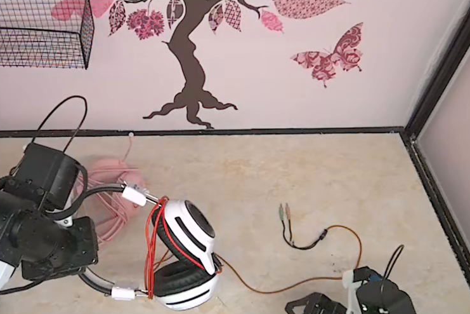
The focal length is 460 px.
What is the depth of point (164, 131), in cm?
125.6
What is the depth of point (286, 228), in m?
1.044
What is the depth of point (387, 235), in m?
1.036
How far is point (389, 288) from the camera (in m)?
0.639
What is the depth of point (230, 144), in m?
1.218
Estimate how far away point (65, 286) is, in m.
0.967
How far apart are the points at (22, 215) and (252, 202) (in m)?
0.723
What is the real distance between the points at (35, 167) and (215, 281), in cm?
29.6
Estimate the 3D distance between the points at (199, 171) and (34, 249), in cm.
71.6
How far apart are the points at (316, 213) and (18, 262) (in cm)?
78.1
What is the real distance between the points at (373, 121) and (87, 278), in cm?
95.9
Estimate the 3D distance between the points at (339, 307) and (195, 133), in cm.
65.5
